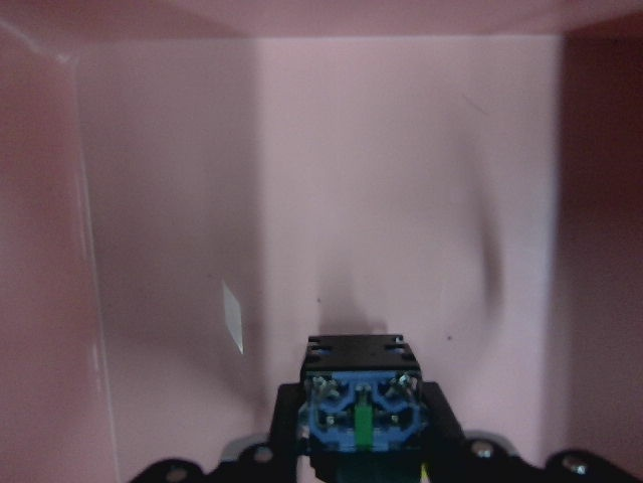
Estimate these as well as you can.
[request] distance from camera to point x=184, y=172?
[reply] 152 millimeters.
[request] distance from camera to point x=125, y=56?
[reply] 145 millimeters.
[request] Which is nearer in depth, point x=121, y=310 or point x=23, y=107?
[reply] Point x=23, y=107.
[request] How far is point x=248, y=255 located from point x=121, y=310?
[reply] 47 millimeters.
